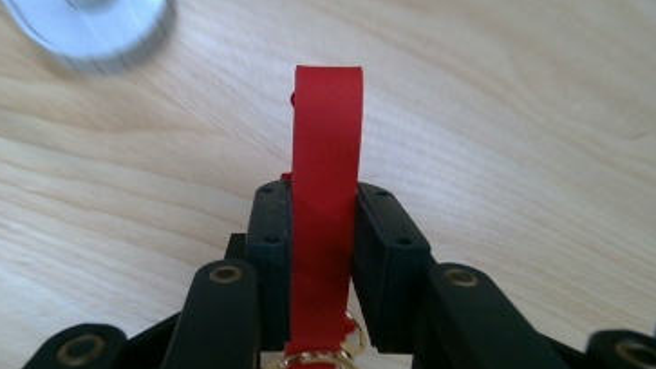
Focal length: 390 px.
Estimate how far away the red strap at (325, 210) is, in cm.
9.9
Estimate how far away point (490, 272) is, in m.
0.173
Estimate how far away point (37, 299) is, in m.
0.149
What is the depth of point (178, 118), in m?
0.161
